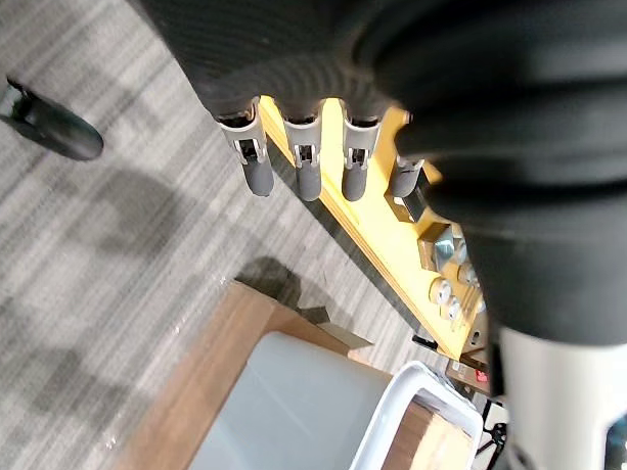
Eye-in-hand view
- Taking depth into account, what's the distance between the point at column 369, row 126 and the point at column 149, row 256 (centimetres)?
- 56.7 centimetres
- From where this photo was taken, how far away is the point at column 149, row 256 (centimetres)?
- 58.5 centimetres
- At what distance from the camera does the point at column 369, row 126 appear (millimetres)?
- 127 millimetres
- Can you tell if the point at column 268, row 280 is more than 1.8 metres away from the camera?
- no
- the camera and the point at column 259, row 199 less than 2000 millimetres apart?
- yes
